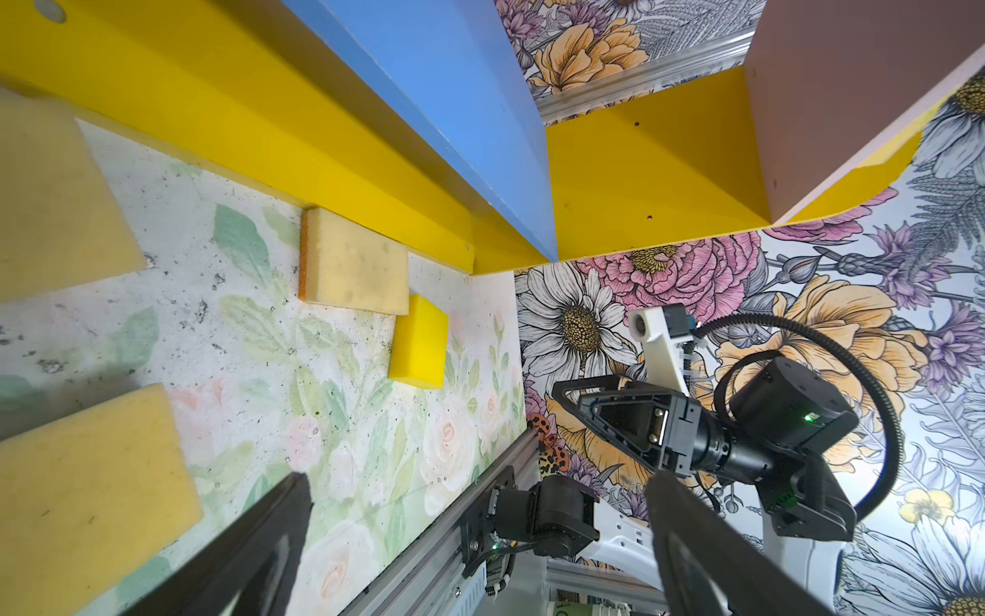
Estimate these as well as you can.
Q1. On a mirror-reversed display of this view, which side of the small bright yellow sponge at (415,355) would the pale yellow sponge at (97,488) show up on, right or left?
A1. Right.

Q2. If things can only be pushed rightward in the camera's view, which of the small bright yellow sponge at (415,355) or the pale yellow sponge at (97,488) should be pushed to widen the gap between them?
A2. The small bright yellow sponge.

